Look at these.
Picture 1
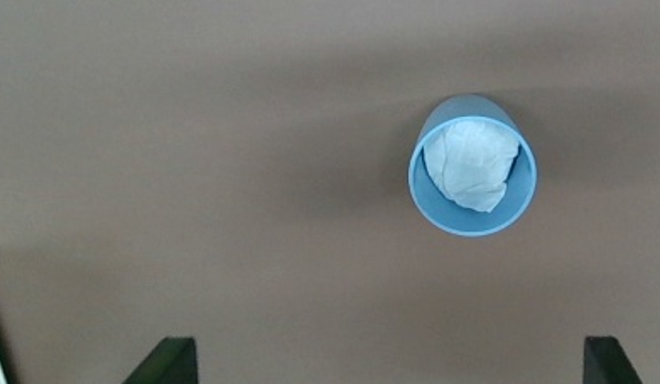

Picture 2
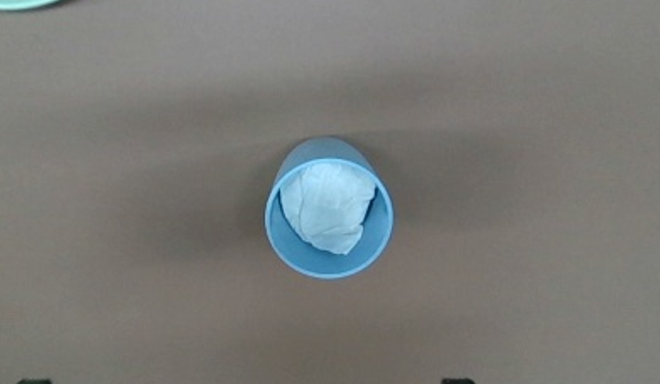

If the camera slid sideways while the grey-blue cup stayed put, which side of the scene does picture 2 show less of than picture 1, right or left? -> Left.
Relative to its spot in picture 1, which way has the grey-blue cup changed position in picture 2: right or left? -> Left.
